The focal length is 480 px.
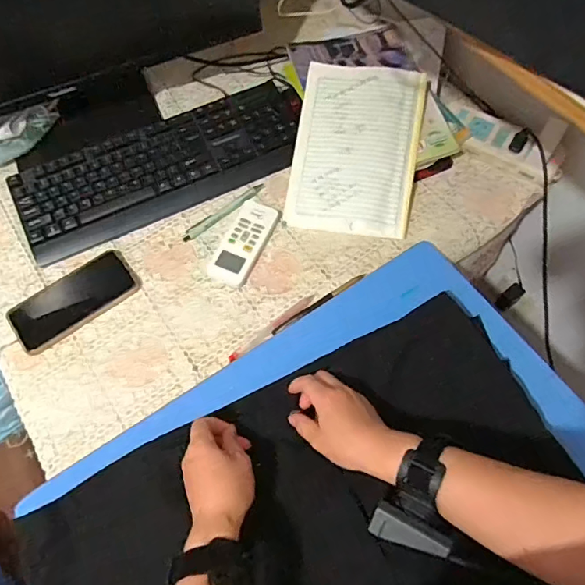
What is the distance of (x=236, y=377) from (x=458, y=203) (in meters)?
0.417

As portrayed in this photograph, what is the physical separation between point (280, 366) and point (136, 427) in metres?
0.188

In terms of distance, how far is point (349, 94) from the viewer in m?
0.726

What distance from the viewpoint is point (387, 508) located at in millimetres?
421

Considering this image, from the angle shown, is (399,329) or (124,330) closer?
(399,329)

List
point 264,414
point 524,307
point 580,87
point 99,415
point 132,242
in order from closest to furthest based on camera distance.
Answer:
1. point 580,87
2. point 264,414
3. point 99,415
4. point 132,242
5. point 524,307

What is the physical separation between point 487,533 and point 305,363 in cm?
24.8

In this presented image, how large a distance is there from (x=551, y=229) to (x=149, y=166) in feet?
2.251

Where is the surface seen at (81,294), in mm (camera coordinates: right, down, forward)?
(-288, 3, 653)

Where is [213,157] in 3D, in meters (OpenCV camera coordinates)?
(-0.121, -0.207, 0.730)

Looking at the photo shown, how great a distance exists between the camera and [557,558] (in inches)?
13.38

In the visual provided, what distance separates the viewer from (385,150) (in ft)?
2.292

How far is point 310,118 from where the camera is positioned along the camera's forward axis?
2.382ft

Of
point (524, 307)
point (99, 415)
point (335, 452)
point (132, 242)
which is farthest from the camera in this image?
point (524, 307)

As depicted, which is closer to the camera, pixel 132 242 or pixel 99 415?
pixel 99 415

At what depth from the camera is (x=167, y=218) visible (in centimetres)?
71.4

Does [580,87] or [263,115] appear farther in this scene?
[263,115]

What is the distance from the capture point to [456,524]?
398 mm

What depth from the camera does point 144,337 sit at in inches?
24.83

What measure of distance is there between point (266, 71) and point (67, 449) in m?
0.661

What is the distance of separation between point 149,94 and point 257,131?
0.216 meters

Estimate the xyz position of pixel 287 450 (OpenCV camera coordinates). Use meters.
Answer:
(-0.005, 0.170, 0.513)

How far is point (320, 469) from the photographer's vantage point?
0.501 metres
